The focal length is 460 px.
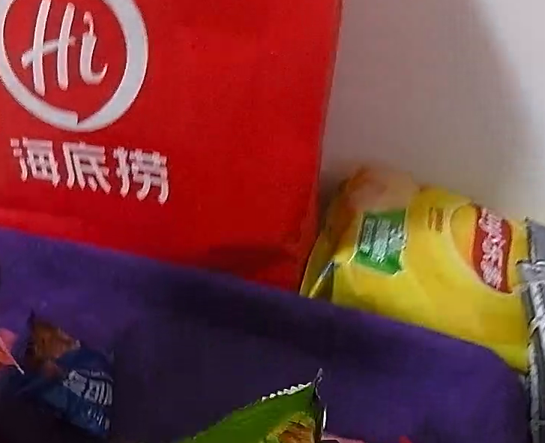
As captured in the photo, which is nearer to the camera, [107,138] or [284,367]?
[107,138]

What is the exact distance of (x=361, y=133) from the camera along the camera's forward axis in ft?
0.99

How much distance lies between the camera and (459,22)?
0.24m

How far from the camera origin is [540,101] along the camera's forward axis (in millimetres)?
260

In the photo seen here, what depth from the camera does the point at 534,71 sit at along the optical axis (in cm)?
24.9

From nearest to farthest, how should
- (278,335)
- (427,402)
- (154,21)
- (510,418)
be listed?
1. (154,21)
2. (510,418)
3. (427,402)
4. (278,335)

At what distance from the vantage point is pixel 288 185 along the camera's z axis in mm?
200

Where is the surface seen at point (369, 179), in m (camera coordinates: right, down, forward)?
(0.062, -0.028, 0.296)

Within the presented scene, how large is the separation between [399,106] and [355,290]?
0.417 ft

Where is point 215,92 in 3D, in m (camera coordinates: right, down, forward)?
(-0.021, -0.052, 0.179)

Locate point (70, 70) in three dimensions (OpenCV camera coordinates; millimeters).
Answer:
(-86, -71, 184)

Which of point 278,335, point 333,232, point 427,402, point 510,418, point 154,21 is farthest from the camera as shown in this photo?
point 333,232

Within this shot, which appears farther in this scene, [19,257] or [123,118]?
[19,257]

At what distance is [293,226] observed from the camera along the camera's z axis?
0.22 metres

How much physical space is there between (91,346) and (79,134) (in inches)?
4.46

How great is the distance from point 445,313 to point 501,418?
65 millimetres

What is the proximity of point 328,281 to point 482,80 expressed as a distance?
0.16 m

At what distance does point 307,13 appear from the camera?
15.0cm

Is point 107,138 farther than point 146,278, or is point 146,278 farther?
point 146,278

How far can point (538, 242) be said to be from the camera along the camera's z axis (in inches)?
9.94

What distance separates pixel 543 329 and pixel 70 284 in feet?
0.84

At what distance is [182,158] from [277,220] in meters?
0.05

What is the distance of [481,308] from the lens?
0.24m
